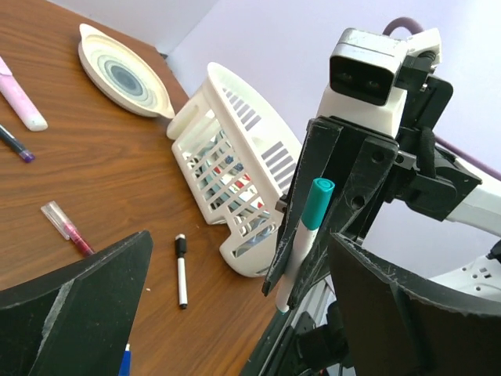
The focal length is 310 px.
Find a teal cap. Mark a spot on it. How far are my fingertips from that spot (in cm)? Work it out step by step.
Where the fingertips would meet: pixel (238, 241), depth ≈ 14.8 cm
Teal cap: pixel (322, 187), depth ≈ 16.9 cm
Forward = object depth - fingertip depth = 16.9 - 14.8 = 2.1 cm
Right of the fingertips ≈ 4.5 cm
Down from the fingertips ≈ -2.6 cm
Distance = √(forward² + right² + down²) = √(2.1² + 4.5² + (-2.6)²) = 5.6 cm
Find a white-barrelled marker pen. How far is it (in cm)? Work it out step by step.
Pixel: (180, 242)
Opposite edges: (180, 234), (182, 309)
Size in pixels = √((182 - 180)² + (309 - 234)²) = 75 px
True size ≈ 10.7 cm
Distance from the camera = focal length × true size / size in pixels = 310 × 10.7 / 75 = 44.2 cm
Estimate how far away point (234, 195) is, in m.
0.491
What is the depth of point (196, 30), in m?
0.849
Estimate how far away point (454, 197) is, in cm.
28.4
